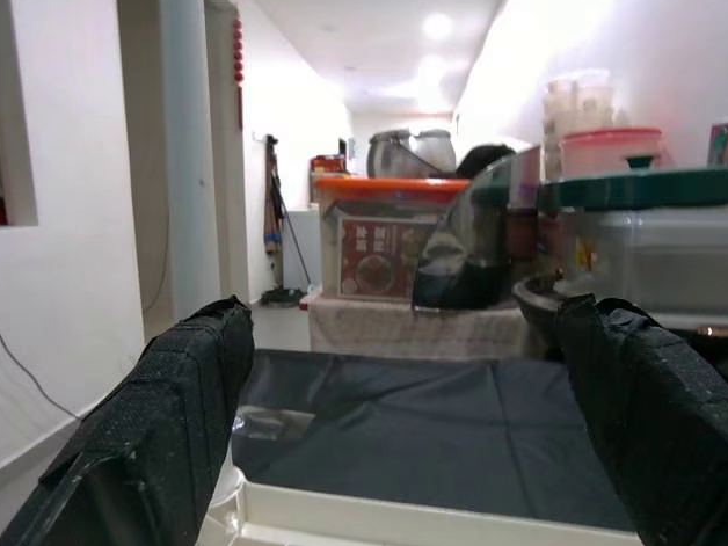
Which lies at a shorter distance from the camera: the surface at <226, 509> or the surface at <618, 239>?
Answer:
The surface at <226, 509> is nearer.
What depth would a depth sensor at the camera report for the surface at <480, 166>?
Answer:
About 40.1 inches from the camera.
Report the depth value at the surface at <240, 358>.
Answer:
3.7 inches, roughly.
Camera distance of the surface at <412, 279>?
Answer:
Approximately 40.8 inches.
Next, the distance between the surface at <342, 197> and the surface at <480, 166>.
Answer:
Best guess: 12.1 inches.
distance from camera to the surface at <342, 197>?
Answer:
Roughly 39.4 inches.
